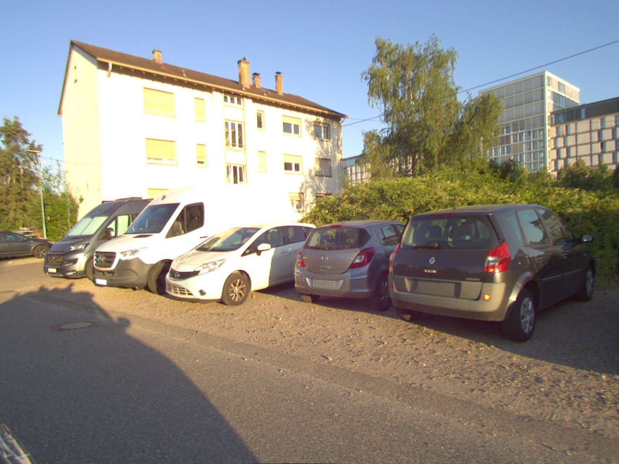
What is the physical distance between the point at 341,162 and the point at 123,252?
83.3 feet

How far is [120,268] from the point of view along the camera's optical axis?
323 inches

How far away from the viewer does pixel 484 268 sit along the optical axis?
4.41 m

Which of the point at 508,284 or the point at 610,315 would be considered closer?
the point at 508,284

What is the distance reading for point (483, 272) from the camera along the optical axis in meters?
4.43

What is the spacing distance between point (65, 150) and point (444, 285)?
29432 millimetres

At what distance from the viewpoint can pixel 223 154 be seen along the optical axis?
2429 cm

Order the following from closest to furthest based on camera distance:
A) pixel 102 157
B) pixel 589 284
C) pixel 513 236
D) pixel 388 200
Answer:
pixel 513 236
pixel 589 284
pixel 388 200
pixel 102 157

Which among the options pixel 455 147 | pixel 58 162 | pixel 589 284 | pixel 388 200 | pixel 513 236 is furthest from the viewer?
pixel 58 162

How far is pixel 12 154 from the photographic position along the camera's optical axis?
57327 millimetres

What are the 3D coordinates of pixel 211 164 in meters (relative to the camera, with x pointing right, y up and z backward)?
(-6.16, 4.15, -24.07)

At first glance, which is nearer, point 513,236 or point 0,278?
point 513,236

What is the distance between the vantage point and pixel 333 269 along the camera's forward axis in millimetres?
6342

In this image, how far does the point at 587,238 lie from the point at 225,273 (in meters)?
5.93

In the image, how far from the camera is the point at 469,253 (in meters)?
4.58

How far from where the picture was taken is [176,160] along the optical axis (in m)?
22.5

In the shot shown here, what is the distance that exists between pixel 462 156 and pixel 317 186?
12.5m

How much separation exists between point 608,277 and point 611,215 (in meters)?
1.53

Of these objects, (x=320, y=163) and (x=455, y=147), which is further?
(x=320, y=163)

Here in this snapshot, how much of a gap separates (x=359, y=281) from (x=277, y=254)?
8.01 ft

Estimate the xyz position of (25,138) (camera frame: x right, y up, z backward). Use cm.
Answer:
(-4529, 1453, -6008)

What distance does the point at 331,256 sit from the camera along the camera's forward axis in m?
6.39

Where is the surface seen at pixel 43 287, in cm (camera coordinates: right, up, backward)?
(-774, -157, -1102)
